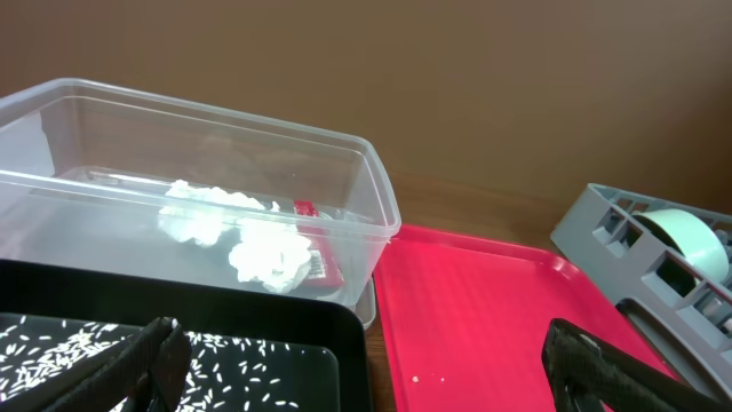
Compute the lateral displacement of the black tray at (44, 291) from the center of the fingertips.
a: right 217 mm
b: left 217 mm
b
how much to nudge the hand left or right for the red plastic serving tray at (474, 292)
a: right 120 mm
b: left 120 mm
a
Tell me how far into the scene the black tray at (44, 291) sits, measured from the camera.
a: 248 mm
b: 122 mm
c: 504 mm
a
What is the remaining forward travel for the fingers to reach the red plastic serving tray at (474, 292)?
a: 259 mm
b: 123 mm
a
